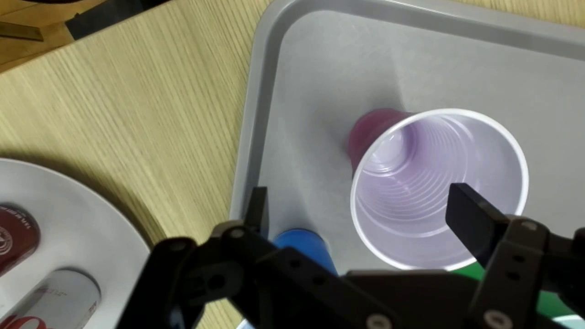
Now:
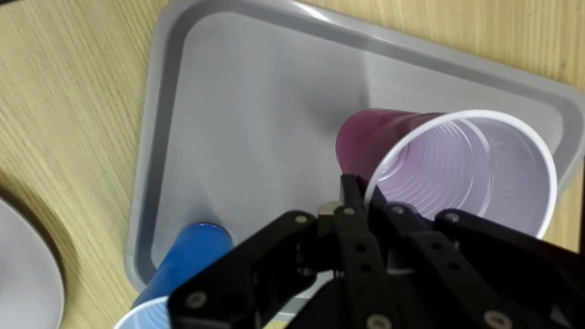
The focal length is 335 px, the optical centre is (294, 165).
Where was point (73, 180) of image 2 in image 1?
[174, 186]
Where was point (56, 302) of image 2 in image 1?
hidden
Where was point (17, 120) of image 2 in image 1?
[127, 130]
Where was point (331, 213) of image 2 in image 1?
on the gripper
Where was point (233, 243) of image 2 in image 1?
[326, 249]
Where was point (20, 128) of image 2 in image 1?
[130, 138]
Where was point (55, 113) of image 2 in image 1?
[161, 122]
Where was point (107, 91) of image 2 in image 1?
[207, 97]
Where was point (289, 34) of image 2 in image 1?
[387, 26]
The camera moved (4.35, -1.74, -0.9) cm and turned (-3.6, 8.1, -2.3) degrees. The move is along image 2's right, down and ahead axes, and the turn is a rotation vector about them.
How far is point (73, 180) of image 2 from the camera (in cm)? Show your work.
In image 1: (174, 186)
Lens distortion: small
Without the rotation = (174, 186) rotated by (3.6, -8.1, 2.3) degrees = (117, 159)
Shift in x = 117 - 73 = 44 px
Pixels from centre = 117 - 294 = -177 px
Depth = (focal length · move right - pixels from centre · move ahead) / shift = (335 · 4.35 - (-177) · (-0.9)) / 44 = (1457.25 - 159.3) / 44 = 1297.95 / 44 = 29.5 cm
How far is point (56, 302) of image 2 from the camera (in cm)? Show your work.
In image 1: hidden, so can't triangulate
Depth by eye ≈ 32.5 cm
